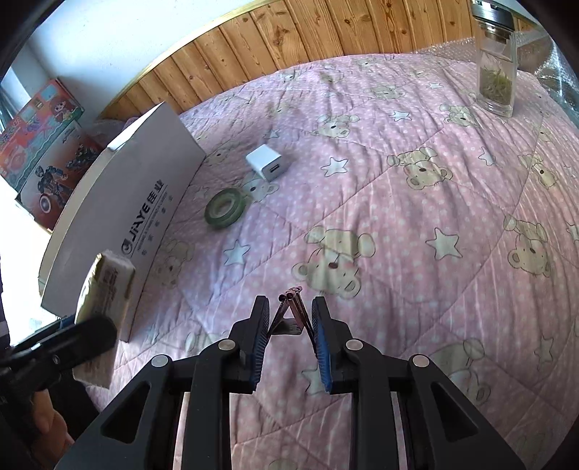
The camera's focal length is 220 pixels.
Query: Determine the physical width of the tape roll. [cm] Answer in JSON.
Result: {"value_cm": 4.7}
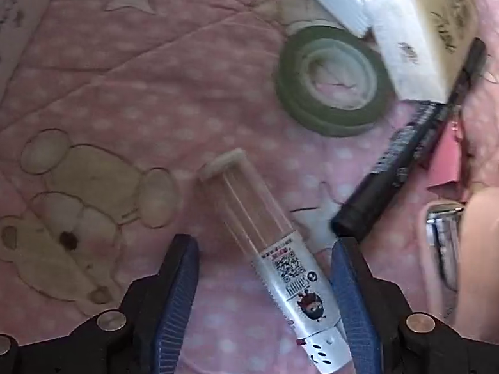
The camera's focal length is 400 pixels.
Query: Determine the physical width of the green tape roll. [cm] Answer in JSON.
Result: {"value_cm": 4.7}
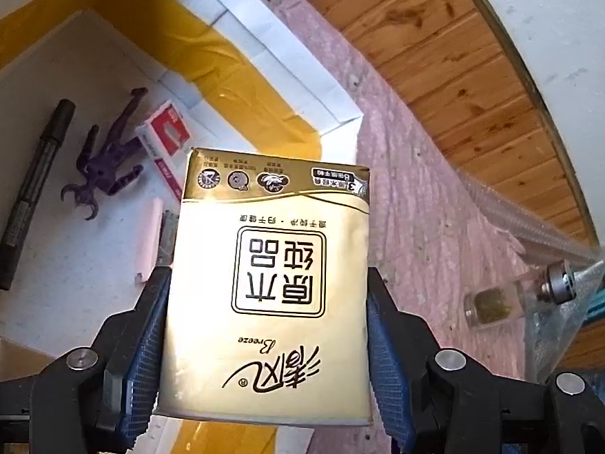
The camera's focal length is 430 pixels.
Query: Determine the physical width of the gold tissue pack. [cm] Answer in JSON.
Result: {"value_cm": 4.9}
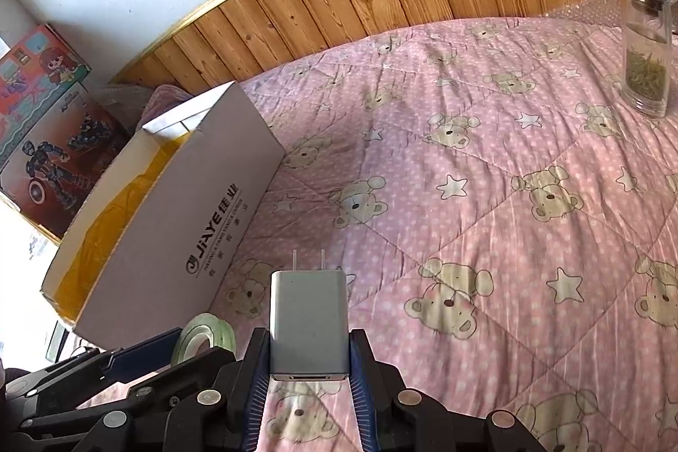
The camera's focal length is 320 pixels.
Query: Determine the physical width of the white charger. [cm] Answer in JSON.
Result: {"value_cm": 2.9}
